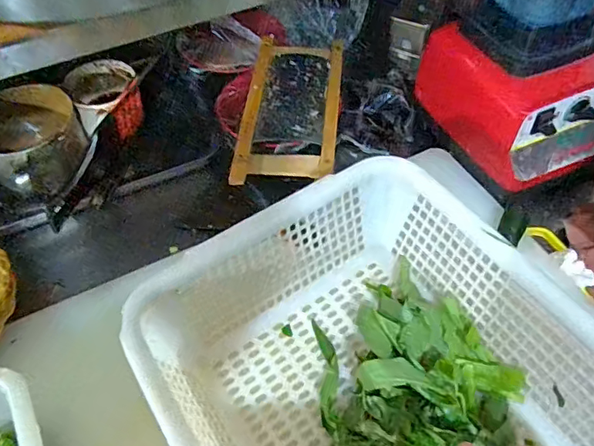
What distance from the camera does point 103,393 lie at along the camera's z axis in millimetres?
534

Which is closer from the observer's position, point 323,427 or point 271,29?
point 323,427

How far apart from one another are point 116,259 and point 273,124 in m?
0.275

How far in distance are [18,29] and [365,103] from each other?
0.470 meters

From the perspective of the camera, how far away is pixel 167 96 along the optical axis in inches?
29.17

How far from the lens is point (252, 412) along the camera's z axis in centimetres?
49.9

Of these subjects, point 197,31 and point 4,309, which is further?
point 197,31

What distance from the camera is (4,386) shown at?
425 mm

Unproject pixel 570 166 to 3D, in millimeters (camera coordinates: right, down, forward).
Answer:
(343, -71, 629)

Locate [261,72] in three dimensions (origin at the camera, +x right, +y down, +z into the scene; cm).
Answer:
(-5.0, -21.3, 71.3)

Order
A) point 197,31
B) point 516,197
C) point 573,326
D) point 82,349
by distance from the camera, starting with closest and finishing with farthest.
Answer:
point 573,326 < point 82,349 < point 516,197 < point 197,31

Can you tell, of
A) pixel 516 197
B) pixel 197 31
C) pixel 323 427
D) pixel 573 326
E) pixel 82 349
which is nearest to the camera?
pixel 573 326

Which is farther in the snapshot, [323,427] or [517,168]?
[517,168]

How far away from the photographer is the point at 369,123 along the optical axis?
74.9 cm

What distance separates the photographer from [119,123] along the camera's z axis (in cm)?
68.5

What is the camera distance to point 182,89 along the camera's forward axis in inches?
29.65

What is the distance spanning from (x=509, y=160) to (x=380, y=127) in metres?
0.208

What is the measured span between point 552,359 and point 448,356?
0.308 feet

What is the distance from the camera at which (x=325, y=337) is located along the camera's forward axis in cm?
53.7

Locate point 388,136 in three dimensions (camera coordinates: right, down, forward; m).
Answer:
(0.137, -0.129, 0.751)

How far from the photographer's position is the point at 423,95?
2.434ft

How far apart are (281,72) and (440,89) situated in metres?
0.226

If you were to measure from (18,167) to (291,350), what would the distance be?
1.386 feet
